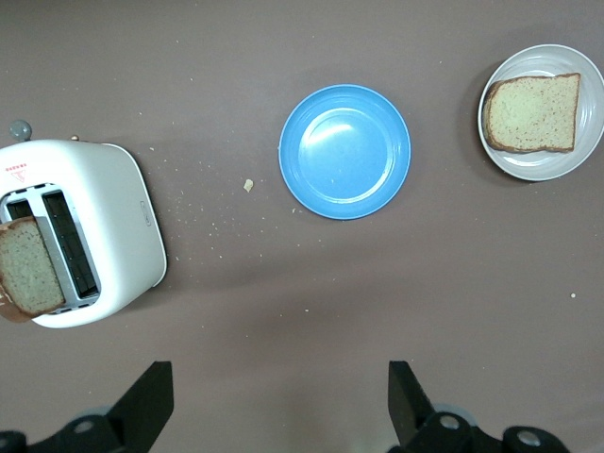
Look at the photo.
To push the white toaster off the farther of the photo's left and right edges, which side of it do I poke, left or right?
left
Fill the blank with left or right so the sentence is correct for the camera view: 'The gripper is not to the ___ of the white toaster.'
left
